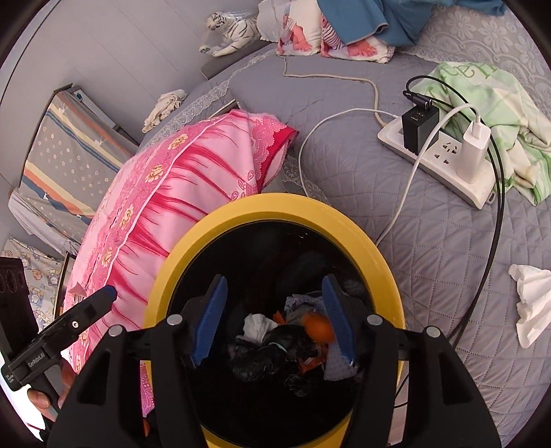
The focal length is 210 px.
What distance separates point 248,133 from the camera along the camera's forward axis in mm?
352

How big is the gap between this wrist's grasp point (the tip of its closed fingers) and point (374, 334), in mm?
74

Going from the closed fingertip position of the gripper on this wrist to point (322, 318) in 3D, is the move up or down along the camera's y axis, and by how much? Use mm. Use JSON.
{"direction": "down", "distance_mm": 102}

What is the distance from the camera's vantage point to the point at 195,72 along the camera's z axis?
1.718 m

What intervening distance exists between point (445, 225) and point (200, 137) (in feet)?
1.308

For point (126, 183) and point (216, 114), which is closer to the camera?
point (126, 183)

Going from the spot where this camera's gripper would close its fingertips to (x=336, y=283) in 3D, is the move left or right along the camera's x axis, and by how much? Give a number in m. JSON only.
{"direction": "right", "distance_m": 0.031}

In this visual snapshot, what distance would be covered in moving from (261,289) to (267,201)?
18.9 centimetres

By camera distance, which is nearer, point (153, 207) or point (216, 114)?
point (153, 207)

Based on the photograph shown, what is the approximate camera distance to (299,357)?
0.887 ft

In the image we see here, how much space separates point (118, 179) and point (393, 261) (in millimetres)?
822

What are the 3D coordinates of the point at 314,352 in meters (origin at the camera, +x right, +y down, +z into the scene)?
(0.058, 0.188, 0.267)

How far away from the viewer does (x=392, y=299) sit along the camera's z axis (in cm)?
11.0

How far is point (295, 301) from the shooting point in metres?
0.371

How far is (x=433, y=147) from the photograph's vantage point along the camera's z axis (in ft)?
0.737

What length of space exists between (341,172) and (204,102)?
129.4cm

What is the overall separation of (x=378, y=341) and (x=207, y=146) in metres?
0.347

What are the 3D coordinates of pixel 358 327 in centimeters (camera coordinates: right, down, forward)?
(3.3, 4.1, 7.2)

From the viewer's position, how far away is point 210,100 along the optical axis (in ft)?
3.964

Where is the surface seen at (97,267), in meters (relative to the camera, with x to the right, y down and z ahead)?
(-0.351, 0.087, 0.303)

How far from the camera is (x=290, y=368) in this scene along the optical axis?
26.9 cm

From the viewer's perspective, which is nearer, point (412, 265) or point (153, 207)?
point (412, 265)

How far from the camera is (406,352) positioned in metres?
0.060

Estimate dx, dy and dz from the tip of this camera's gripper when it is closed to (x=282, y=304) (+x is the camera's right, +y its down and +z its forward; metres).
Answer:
(0.013, 0.116, 0.253)

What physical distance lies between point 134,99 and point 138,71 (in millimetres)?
334

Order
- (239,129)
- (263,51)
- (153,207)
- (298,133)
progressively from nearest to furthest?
(153,207) → (239,129) → (298,133) → (263,51)

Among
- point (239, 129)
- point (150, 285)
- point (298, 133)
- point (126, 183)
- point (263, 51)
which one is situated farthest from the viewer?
point (263, 51)
